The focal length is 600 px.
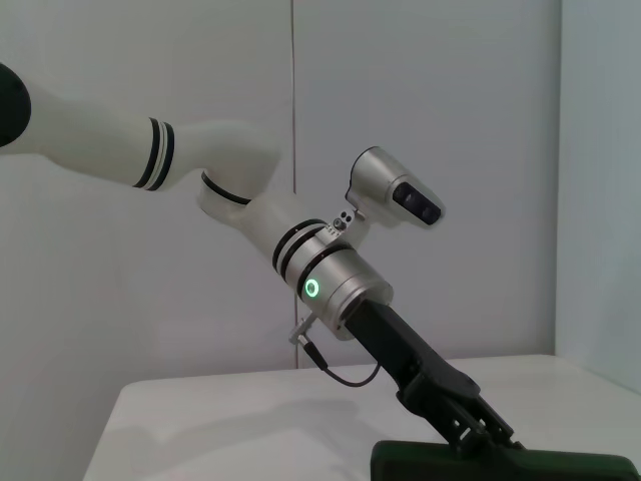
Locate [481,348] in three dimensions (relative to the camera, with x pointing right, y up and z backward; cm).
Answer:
(22.3, -15.4, -88.0)

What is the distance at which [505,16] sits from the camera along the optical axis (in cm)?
82.0

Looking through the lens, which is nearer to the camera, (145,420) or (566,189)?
(145,420)

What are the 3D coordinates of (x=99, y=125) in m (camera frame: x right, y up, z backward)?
(-0.161, 0.082, -0.431)

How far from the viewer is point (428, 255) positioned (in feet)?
2.784

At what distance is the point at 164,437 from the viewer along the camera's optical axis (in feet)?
2.039

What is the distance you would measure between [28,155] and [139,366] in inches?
11.75

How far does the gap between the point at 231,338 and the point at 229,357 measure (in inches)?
1.04

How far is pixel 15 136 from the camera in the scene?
1.305 feet

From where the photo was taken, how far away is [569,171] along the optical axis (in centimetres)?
83.8

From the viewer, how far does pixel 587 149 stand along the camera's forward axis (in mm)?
801

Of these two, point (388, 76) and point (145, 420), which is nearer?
point (145, 420)

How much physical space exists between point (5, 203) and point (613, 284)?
76.2cm

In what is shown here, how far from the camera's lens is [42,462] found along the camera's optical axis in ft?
2.625

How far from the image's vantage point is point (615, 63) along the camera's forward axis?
74.6 centimetres

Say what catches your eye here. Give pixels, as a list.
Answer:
- case (501, 464)

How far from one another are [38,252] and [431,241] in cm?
51.2
